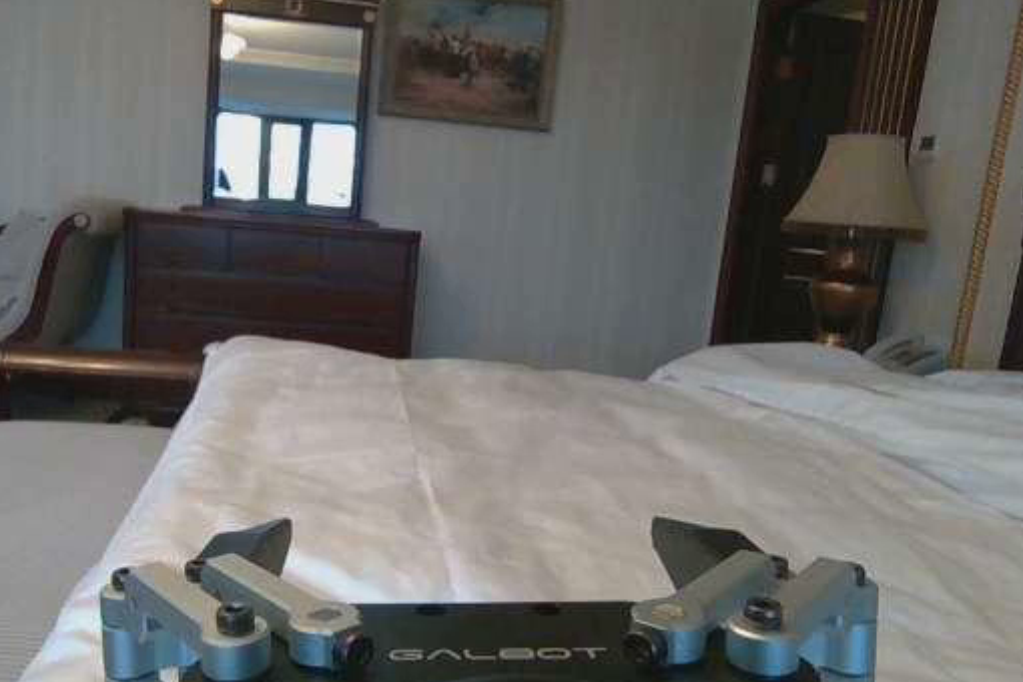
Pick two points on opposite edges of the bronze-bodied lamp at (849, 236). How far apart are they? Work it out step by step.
Real size: about 57.1 cm
Edges: (812, 302), (903, 140)
Size in pixels = sqrt((903 - 812)^2 + (302 - 140)^2) = 186 px
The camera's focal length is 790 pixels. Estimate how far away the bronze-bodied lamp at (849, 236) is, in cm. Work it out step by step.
Distance from the camera = focal length * real size / size in pixels = 790 * 57.1 / 186 = 242.5 cm
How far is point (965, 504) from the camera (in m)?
1.038
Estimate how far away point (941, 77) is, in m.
2.569
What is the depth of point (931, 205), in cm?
256.8
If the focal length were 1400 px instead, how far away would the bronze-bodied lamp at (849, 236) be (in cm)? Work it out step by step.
Distance from the camera = focal length * real size / size in pixels = 1400 * 57.1 / 186 = 429.8 cm
